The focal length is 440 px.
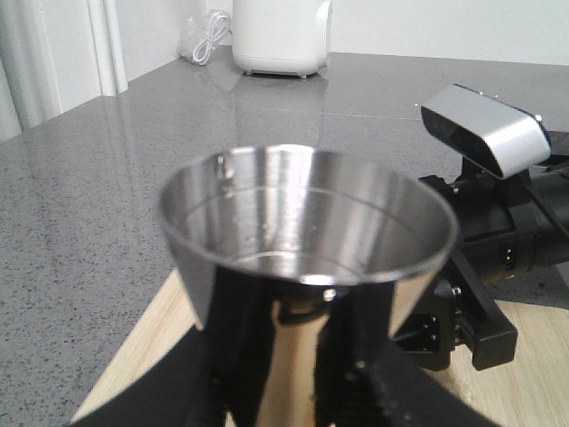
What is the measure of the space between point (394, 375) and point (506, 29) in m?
1.293

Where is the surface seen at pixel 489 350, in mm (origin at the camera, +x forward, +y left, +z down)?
(204, -92, 61)

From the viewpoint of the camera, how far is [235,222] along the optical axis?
0.096 meters

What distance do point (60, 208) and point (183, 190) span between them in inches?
15.76

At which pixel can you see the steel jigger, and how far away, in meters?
[307, 241], 0.101 meters

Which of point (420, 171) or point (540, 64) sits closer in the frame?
point (420, 171)

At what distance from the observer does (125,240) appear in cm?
38.7

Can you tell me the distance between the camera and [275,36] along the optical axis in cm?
88.0

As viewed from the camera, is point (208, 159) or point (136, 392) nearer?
point (136, 392)

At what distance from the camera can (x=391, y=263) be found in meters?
0.085

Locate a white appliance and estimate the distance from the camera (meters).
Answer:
(280,32), 0.875 meters

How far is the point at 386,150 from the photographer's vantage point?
593mm

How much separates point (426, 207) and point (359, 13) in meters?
1.213

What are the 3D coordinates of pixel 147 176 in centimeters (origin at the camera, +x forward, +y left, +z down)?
(49.8, 15.3, -4.2)

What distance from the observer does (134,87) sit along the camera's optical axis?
2.701 ft

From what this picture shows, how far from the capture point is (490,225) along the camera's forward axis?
24.7cm

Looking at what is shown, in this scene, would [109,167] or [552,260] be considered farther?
[109,167]

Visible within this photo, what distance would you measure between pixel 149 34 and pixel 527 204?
2.821 feet

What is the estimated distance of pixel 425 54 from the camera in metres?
1.193
